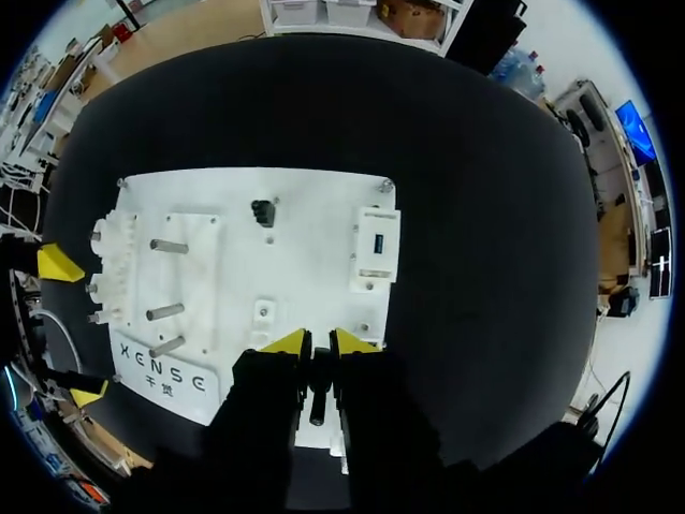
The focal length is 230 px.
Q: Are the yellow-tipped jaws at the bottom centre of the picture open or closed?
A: Nearly closed, with a small gap
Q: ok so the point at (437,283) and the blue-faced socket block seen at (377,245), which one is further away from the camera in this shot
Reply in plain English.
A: Looking at the point at (437,283) and the blue-faced socket block seen at (377,245), the one further back is the point at (437,283).
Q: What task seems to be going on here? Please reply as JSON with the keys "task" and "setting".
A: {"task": "robot manipulation on a white test board, possibly inserting or assembling parts", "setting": "black-topped table in a cluttered workspace"}
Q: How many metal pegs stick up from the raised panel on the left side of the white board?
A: Three metal pegs
